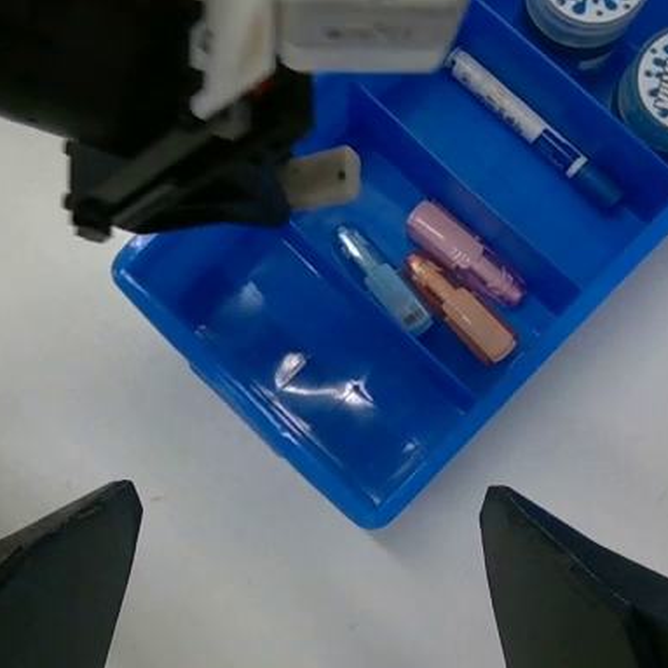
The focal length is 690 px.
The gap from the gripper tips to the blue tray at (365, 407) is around 278 millimetres.
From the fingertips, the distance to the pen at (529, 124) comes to 353 millimetres.
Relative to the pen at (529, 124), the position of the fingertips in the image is lower.
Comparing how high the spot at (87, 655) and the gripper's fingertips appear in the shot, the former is lower.
